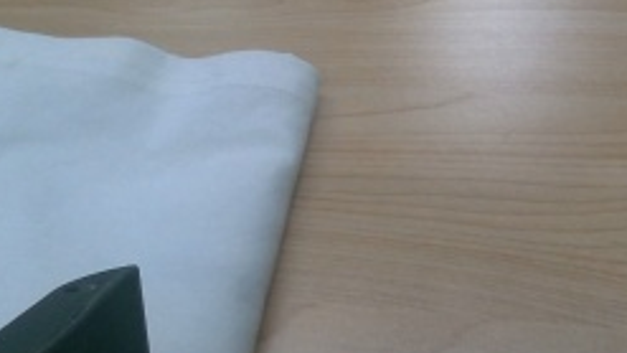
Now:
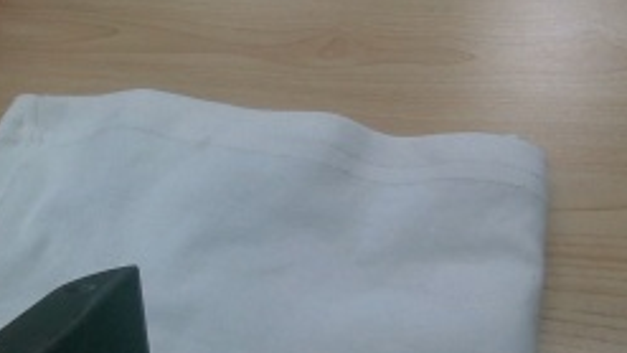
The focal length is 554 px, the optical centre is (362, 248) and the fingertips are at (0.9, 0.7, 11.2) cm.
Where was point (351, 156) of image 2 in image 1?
[145, 73]
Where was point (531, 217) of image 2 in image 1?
[291, 113]
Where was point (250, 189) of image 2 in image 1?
[50, 99]
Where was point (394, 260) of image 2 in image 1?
[173, 152]
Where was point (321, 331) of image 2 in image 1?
[99, 206]
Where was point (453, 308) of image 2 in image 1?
[213, 183]
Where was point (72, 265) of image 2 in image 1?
out of view
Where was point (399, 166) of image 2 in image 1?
[188, 81]
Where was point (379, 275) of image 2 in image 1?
[158, 164]
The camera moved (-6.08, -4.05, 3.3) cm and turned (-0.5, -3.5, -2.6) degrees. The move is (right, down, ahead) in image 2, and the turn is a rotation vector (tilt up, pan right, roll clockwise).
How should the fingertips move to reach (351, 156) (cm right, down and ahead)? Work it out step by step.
Same point in image 1: (145, 73)
Lens distortion: small
Without the rotation = (145, 73) rotated by (0.5, 3.5, 2.6) degrees = (191, 63)
Disparity in x = 191 − 351 = -160 px
Pixels from centre = 191 − 362 = -171 px
Depth = (focal length × move right − pixels from centre × move ahead) ÷ disparity = (554 × (-6.08) − (-171) × 3.3) ÷ (-160) = (-3368.32 − (-564.3)) ÷ (-160) = -2804.02 ÷ (-160) = 17.5 cm
Right of the camera = (x − centre x) × depth ÷ focal length = (351 − 362) × 17.5 ÷ 554 = -0.3 cm
Down from the camera = (y − centre y) × depth ÷ focal length = (156 − 248) × 17.5 ÷ 554 = -2.9 cm
From the fingertips = (right, down, depth) − fingertips = (-0.3, -2.9, 17.5) − (0.9, 0.7, 11.2) = (-1.2, -3.6, 6.3) cm
Would closing now pinch that exact spot? no
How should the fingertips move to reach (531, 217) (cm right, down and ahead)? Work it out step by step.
Same point in image 1: (291, 113)
Lens distortion: small
Without the rotation = (291, 113) rotated by (0.5, 3.5, 2.6) degrees = (331, 106)
Disparity in x = 331 − 531 = -200 px
Pixels from centre = 331 − 362 = -31 px
Depth = (focal length × move right − pixels from centre × move ahead) ÷ disparity = (554 × (-6.08) − (-31) × 3.3) ÷ (-200) = (-3368.32 − (-102.3)) ÷ (-200) = -3266.02 ÷ (-200) = 16.3 cm
Right of the camera = (x − centre x) × depth ÷ focal length = (531 − 362) × 16.3 ÷ 554 = 5.0 cm
Down from the camera = (y − centre y) × depth ÷ focal length = (217 − 248) × 16.3 ÷ 554 = -0.9 cm
From the fingertips = (right, down, depth) − fingertips = (5.0, -0.9, 16.3) − (0.9, 0.7, 11.2) = (4.1, -1.6, 5.1) cm
Would closing now pinch that exact spot? no
